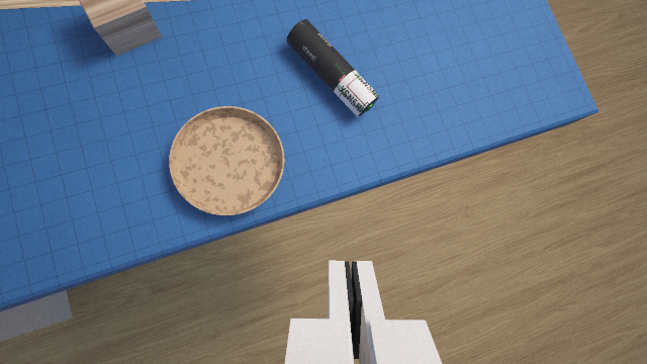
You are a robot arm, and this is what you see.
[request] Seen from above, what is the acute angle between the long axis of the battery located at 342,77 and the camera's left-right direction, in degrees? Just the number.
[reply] 47
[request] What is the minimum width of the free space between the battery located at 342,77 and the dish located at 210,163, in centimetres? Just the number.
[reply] 4.4
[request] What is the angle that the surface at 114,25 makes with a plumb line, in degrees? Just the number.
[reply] 1
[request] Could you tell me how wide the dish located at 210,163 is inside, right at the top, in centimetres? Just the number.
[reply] 6.1
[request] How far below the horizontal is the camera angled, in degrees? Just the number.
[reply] 77
